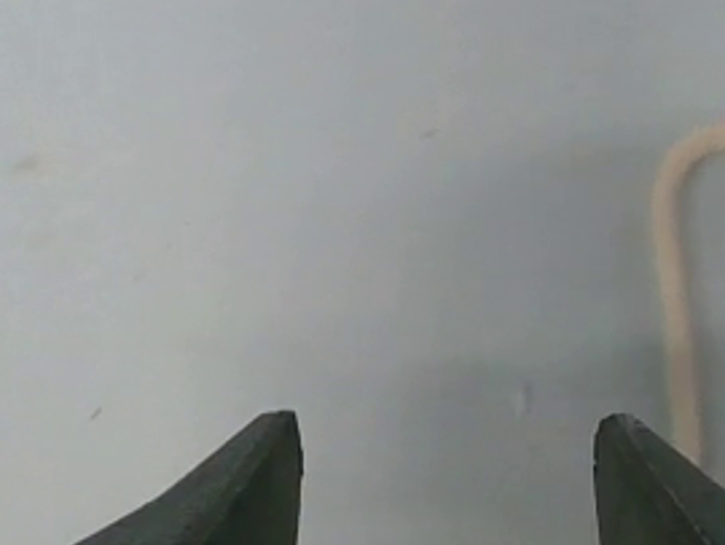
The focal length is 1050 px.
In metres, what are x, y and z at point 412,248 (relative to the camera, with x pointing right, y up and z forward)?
(0.010, 0.005, 0.206)

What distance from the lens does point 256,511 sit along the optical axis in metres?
0.12

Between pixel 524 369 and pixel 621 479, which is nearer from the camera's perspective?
pixel 621 479

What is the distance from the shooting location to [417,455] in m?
0.20

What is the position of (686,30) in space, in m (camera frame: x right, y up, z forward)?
(0.064, 0.048, 0.206)

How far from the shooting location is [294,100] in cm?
20.9

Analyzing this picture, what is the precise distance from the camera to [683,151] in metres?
0.20

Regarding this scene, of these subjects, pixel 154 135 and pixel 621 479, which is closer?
pixel 621 479

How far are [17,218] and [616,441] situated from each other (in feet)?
0.43

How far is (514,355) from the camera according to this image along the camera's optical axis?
0.20 metres

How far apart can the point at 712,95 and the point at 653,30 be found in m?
0.02

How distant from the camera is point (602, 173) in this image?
0.20m

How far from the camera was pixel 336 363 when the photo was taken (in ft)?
0.68

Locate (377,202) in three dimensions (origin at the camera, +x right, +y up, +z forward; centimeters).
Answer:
(0.3, 1.3, 20.7)

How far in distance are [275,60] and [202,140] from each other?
2.1 cm

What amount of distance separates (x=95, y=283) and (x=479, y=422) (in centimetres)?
7.9

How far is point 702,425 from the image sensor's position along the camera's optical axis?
201mm

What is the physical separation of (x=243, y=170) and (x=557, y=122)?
62 millimetres

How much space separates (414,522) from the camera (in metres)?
0.20
